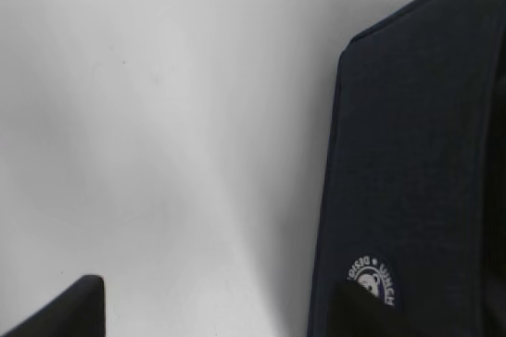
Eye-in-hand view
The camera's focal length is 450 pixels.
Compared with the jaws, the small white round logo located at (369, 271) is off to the right.
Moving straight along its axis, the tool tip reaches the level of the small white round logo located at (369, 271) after 0.101 metres.
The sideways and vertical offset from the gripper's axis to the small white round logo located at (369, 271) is 0.078 metres right and 0.052 metres down.
